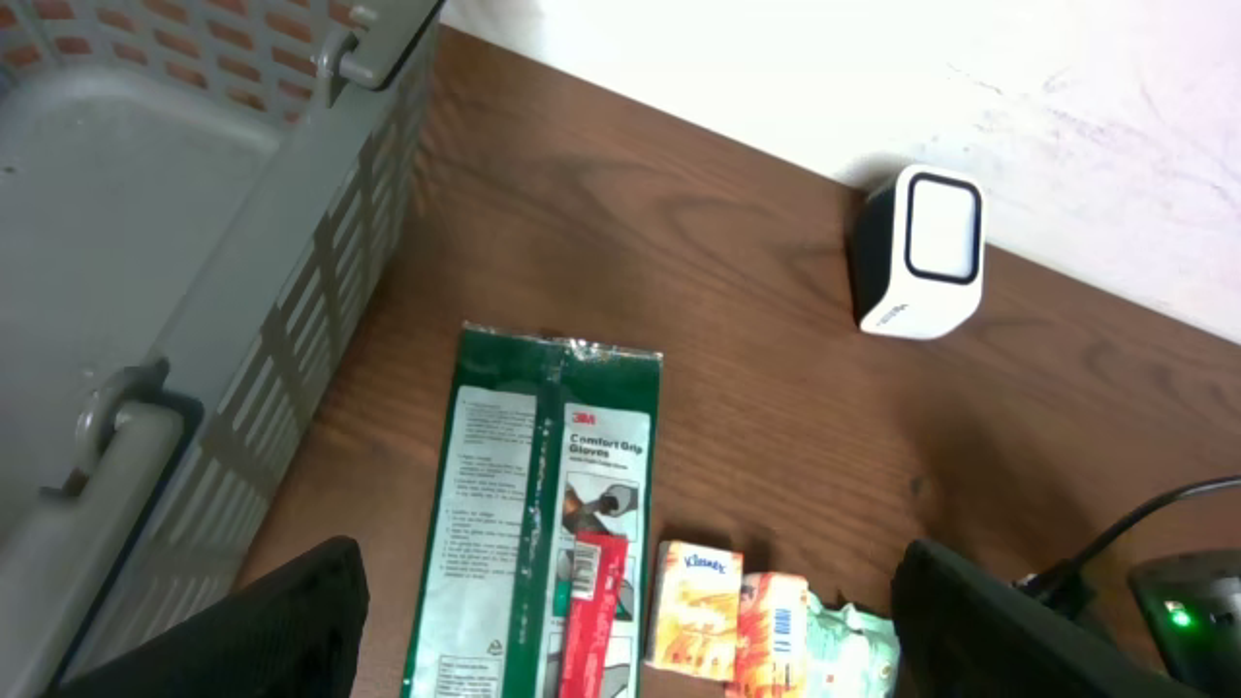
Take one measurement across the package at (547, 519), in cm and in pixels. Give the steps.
Physical size: about 13.3 cm
Opposite edges: (434, 511), (646, 526)
Size in the image = sqrt((646 - 434)^2 + (526 - 511)^2) = 213 px
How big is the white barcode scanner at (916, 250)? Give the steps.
Physical size: about 14.1 cm
Opposite edges: (916, 165), (916, 338)
Size in the image = 338 - 165 = 173 px
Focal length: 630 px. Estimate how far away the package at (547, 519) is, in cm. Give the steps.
Depth = focal length * physical size / size in the image = 630 * 13.3 / 213 = 39.3 cm
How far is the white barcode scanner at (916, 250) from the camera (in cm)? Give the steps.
Depth = focal length * physical size / size in the image = 630 * 14.1 / 173 = 51.3 cm
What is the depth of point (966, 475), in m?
0.513
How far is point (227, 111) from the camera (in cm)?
41.1
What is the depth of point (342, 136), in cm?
21.3
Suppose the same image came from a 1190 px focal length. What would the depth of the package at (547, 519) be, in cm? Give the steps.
Depth = focal length * physical size / size in the image = 1190 * 13.3 / 213 = 74.3 cm
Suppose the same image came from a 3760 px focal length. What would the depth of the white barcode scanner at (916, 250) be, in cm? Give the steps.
Depth = focal length * physical size / size in the image = 3760 * 14.1 / 173 = 306.5 cm
